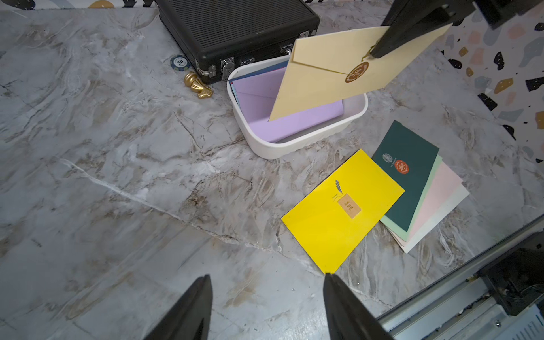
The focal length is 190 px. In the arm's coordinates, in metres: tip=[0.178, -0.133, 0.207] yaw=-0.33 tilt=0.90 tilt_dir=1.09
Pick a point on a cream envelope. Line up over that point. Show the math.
Cream envelope: pixel (329, 80)
Spot straight below the gripper: (242, 273)
Offset right in the picture ≈ 0.080 m
Offset up in the picture ≈ 0.196 m
Picture right, in the arm's axes = (cos(yaw), sin(yaw)) = (cos(-0.33), sin(-0.33)) = (0.946, -0.324)
Picture up, in the arm's axes = (-sin(yaw), cos(yaw)) = (0.324, 0.946)
Move = offset right × picture right + offset up × picture up = 0.080 × (0.946, -0.324) + 0.196 × (0.324, 0.946) = (0.139, 0.159) m
New position = tip + move = (0.178, -0.133) + (0.139, 0.159) = (0.317, 0.026) m
Length of the move = √(0.139² + 0.159²) = 0.211 m
Already lined up (within 0.02 m)? 0.211 ≥ 0.02, so no
